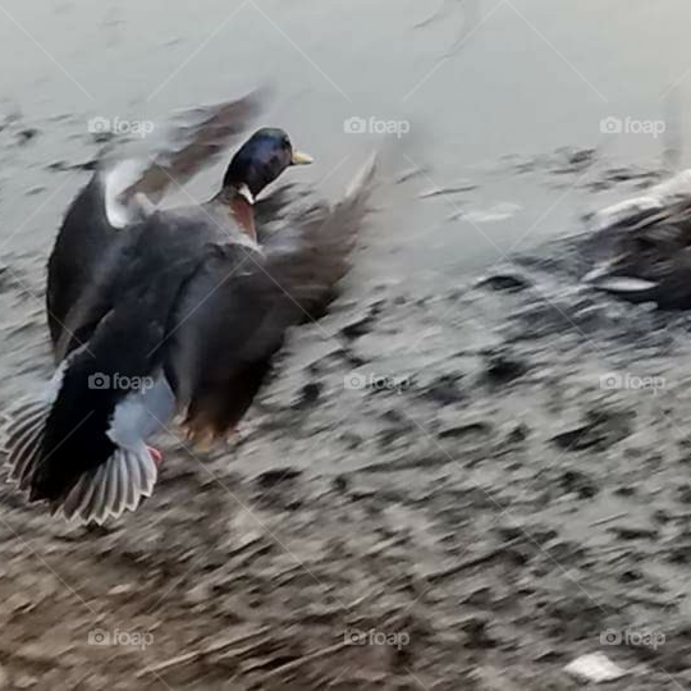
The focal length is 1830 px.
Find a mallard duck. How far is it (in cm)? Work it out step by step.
Pixel: (174, 325)
Edges: (28, 498), (366, 164)
Size in the image = sqrt((366 - 28)^2 + (498 - 164)^2) = 475 px
Actual size: about 46.0 cm
Distance = focal length * actual size / size in the image = 1830 * 46.0 / 475 = 177.2 cm
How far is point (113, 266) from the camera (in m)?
1.79
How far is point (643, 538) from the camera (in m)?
1.73
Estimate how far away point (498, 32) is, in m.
1.77
